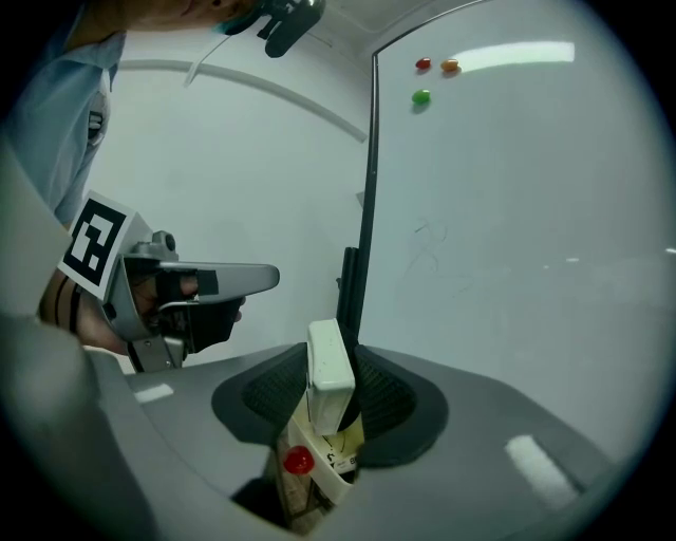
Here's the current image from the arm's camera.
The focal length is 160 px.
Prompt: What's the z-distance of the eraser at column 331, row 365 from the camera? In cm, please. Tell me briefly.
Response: Approximately 9.6 centimetres.

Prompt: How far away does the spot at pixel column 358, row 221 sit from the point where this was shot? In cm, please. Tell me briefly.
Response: Somewhere near 102.4 centimetres.

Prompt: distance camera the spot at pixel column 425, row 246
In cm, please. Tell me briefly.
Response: Estimated at 15.1 centimetres.

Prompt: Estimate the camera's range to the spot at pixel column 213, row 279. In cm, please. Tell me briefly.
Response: 10.6 centimetres.

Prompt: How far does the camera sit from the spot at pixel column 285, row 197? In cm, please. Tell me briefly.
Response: Close to 75.5 centimetres.

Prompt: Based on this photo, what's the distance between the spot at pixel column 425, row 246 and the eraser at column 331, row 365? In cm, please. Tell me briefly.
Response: Just about 13.8 centimetres.

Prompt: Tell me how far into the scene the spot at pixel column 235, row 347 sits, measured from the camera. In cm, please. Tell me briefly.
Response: Depth: 64.1 centimetres.

